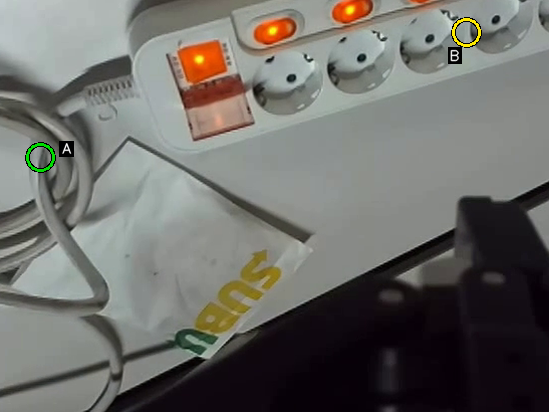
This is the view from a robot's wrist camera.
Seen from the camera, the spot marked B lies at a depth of 0.400 m.
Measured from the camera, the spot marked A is 0.427 m away.
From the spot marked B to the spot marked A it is 0.248 m.
